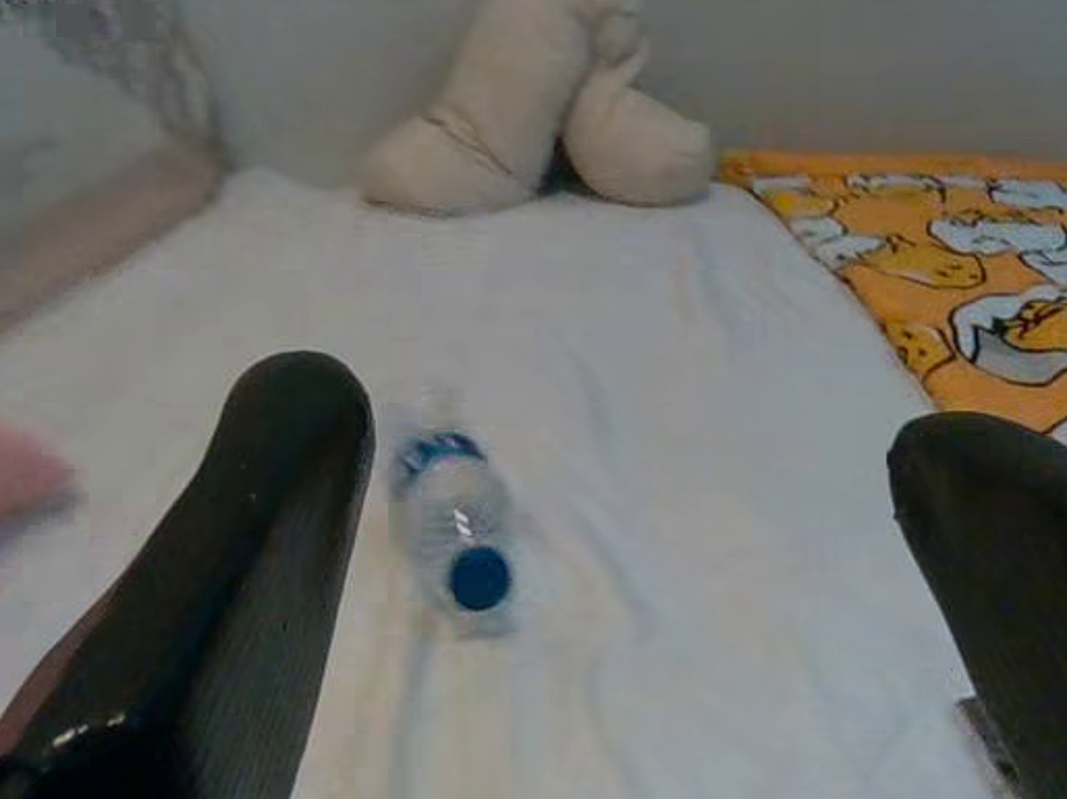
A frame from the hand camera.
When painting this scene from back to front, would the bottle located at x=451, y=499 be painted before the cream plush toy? No.
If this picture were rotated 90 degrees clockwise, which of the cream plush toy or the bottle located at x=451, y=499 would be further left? The bottle.
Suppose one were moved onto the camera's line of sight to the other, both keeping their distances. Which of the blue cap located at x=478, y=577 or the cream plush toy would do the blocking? The blue cap.
